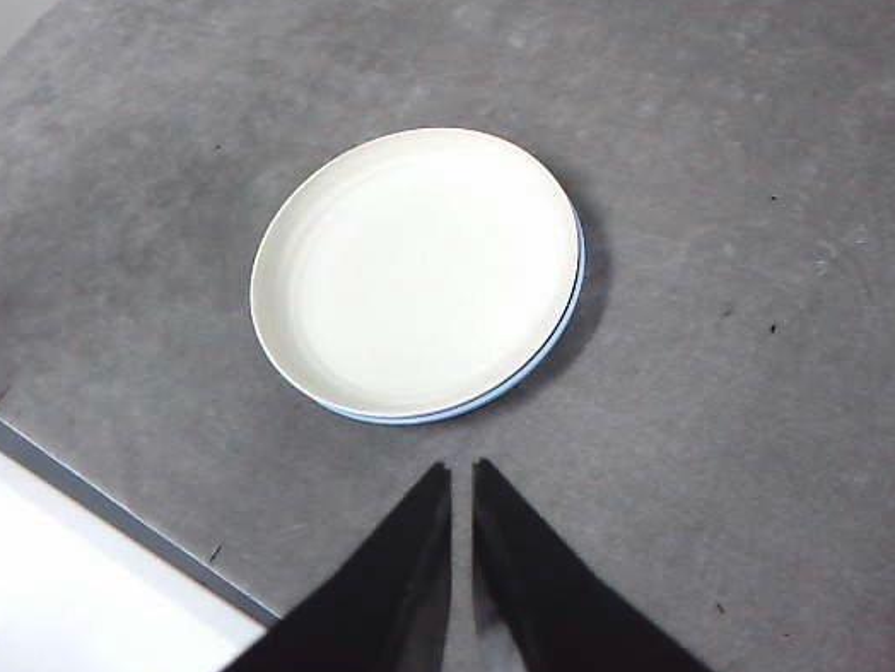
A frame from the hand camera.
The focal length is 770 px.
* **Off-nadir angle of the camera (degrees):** 33 deg
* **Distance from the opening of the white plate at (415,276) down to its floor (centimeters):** 2 centimetres
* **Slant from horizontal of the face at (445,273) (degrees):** 1 deg
